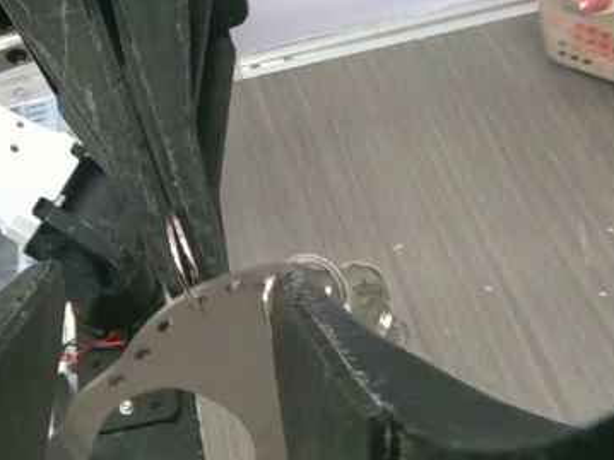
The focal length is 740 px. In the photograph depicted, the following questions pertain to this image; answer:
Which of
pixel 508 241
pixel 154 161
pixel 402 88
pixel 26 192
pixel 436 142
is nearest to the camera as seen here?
pixel 154 161

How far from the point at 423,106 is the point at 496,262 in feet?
0.538

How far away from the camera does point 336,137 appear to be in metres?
0.642

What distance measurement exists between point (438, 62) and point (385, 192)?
15.7 cm

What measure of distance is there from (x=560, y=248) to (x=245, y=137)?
26.4 cm

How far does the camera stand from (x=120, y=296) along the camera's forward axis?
0.487m

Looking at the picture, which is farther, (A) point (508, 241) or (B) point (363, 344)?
(A) point (508, 241)

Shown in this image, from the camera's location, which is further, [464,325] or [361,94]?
[361,94]

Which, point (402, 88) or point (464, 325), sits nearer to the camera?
point (464, 325)

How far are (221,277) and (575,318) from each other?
421mm

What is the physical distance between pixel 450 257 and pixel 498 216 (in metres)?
0.052

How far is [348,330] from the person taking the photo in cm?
11.0

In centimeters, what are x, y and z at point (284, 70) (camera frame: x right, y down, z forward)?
(-2.3, -15.0, 69.6)

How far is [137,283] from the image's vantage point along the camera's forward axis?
0.494 metres

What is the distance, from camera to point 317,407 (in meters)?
0.102

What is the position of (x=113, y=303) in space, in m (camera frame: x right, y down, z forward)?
(-0.132, 0.050, 0.493)

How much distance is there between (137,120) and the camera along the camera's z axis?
156 millimetres

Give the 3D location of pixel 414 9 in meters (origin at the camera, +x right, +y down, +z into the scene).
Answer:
(0.109, -0.231, 0.793)

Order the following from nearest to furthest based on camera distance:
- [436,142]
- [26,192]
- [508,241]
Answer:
[26,192]
[508,241]
[436,142]

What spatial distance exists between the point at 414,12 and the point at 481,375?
42.4 cm

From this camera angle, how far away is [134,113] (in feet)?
0.509

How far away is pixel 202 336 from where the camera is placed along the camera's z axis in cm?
16.9

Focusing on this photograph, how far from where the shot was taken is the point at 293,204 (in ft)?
1.979
